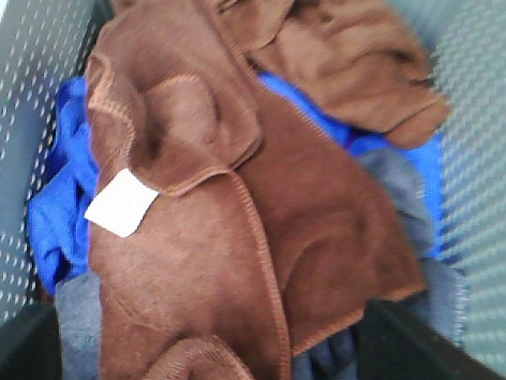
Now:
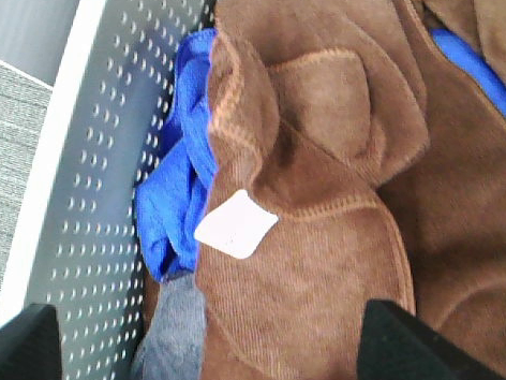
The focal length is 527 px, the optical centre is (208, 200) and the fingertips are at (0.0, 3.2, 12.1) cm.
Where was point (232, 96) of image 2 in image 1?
[106, 82]
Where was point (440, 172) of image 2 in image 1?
[275, 163]
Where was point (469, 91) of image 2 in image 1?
[287, 107]
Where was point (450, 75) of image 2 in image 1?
[273, 98]
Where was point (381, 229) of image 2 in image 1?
[236, 195]
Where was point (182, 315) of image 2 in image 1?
[79, 306]
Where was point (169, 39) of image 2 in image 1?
[50, 81]
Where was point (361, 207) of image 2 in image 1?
[218, 174]
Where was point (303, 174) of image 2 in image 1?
[171, 161]
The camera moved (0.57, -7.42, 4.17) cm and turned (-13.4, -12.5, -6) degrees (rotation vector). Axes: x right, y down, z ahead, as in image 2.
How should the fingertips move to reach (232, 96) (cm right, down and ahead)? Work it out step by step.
Same point in image 1: (106, 82)
Lens distortion: small
With the camera's turn undone = (106, 82) rotated by (13.4, 12.5, 6) degrees = (239, -59)
Parallax in y = -59 - 96 = -155 px
Pixels from centre = -59 - 200 = -259 px
Depth = (focal length * move down - pixels from centre * move ahead) / parallax = (527 * (-7.42) - (-259) * 4.17) / (-155) = (-3910.34 - (-1080.03)) / (-155) = -2830.31 / (-155) = 18.3 cm
Right of the camera = (x - centre x) * depth / focal length = (232 - 208) * 18.3 / 527 = 0.8 cm
Down from the camera = (y - centre y) * depth / focal length = (96 - 200) * 18.3 / 527 = -3.6 cm
From the fingertips = (right, down, depth) - fingertips = (0.8, -3.6, 18.3) - (0.0, 3.2, 12.1) = (0.8, -6.8, 6.2) cm
Between the fingers? no
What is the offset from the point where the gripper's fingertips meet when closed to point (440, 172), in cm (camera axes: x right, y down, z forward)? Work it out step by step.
Same point in image 1: (275, 163)
Lens distortion: small
With the camera's turn undone = (275, 163) rotated by (13.4, 12.5, 6) degrees = (414, 43)
Parallax in y = 43 - 172 = -129 px
Pixels from centre = 43 - 200 = -157 px
Depth = (focal length * move down - pixels from centre * move ahead) / parallax = (527 * (-7.42) - (-157) * 4.17) / (-129) = (-3910.34 - (-654.69)) / (-129) = -3255.65 / (-129) = 25.2 cm
Right of the camera = (x - centre x) * depth / focal length = (440 - 208) * 25.2 / 527 = 11.1 cm
Down from the camera = (y - centre y) * depth / focal length = (172 - 200) * 25.2 / 527 = -1.3 cm
From the fingertips = (right, down, depth) - fingertips = (11.1, -1.3, 25.2) - (0.0, 3.2, 12.1) = (11.1, -4.5, 13.1) cm
Between the fingers? no
